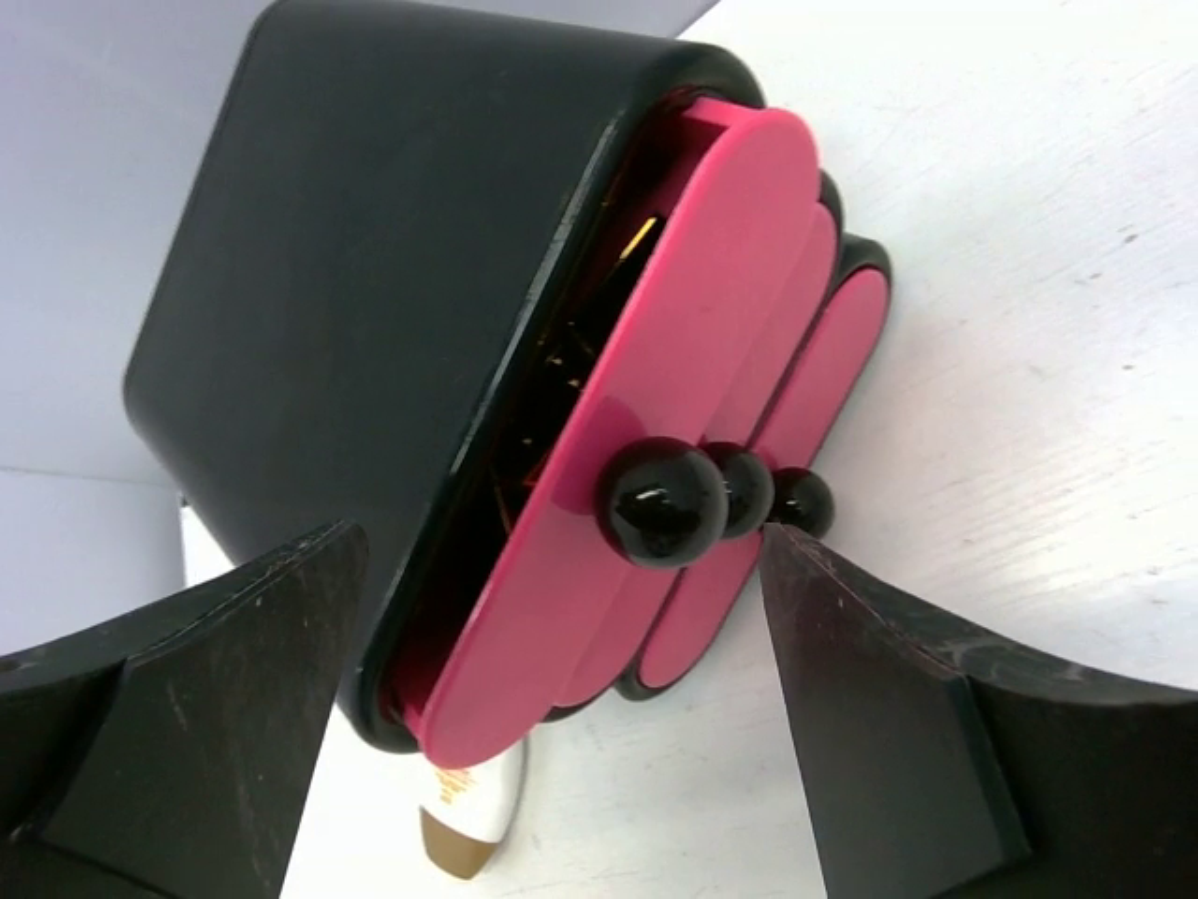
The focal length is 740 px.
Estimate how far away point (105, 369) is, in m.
0.501
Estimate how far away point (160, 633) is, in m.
0.088
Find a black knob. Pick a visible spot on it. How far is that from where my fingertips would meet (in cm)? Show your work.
Where the fingertips would meet: pixel (558, 539), depth ≈ 14.9 cm
Black knob: pixel (663, 497), depth ≈ 16.6 cm
Ahead = object depth - fingertip depth = 16.6 - 14.9 = 1.7 cm
Right of the fingertips ≈ 2.3 cm
Down from the fingertips ≈ -0.8 cm
Total distance = √(ahead² + right² + down²) = √(1.7² + 2.3² + (-0.8)²) = 3.0 cm
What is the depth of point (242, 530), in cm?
22.5
